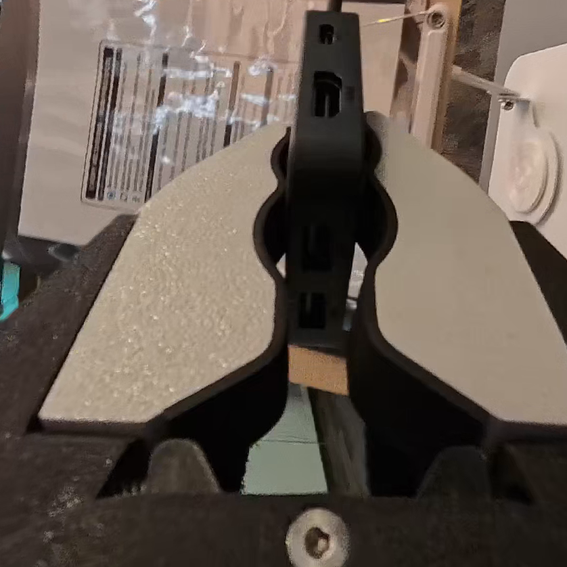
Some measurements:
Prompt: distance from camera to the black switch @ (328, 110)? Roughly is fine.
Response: 10 cm

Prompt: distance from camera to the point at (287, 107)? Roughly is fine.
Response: 38 cm

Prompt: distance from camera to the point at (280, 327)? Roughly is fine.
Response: 8 cm

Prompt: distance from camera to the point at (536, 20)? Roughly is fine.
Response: 45 cm

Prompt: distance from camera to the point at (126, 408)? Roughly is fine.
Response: 7 cm

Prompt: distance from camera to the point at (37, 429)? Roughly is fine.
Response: 7 cm

